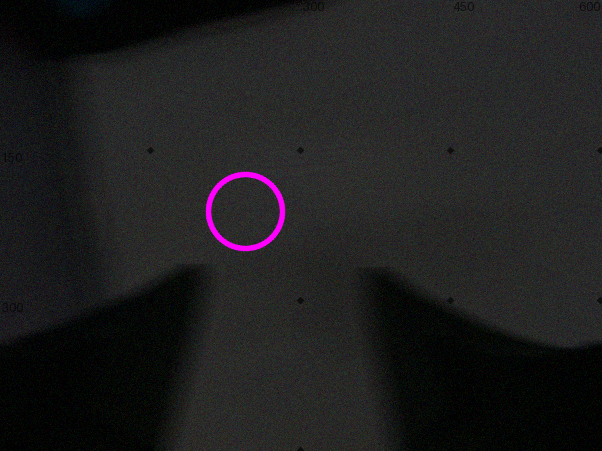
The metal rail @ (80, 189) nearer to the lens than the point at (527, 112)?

Nope

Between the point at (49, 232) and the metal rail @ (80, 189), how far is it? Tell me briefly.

Approximately 1.9 in.

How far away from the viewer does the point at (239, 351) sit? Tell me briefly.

The depth is 12.6 in.

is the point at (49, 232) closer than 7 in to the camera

Nope

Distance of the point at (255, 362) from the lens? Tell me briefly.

12.6 in or so.

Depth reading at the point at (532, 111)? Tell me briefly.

11.2 in.

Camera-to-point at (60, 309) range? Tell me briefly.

Depth: 12.9 in.

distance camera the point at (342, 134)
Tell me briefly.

Somewhere near 11.8 in.

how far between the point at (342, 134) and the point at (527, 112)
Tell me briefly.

Best guess: 5.7 in.

